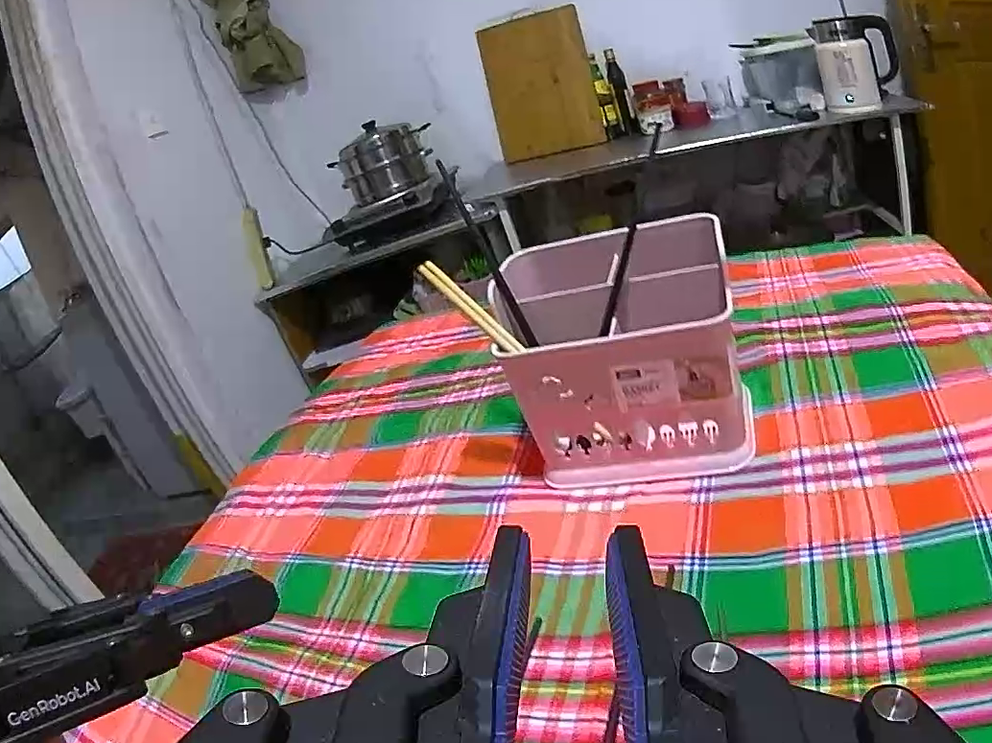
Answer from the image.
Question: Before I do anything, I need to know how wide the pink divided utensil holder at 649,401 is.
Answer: about 14 centimetres

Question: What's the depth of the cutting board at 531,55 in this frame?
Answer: about 153 centimetres

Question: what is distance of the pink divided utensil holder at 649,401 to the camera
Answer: about 36 centimetres

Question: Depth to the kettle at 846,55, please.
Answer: about 109 centimetres

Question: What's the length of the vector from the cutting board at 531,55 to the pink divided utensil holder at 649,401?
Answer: about 155 centimetres

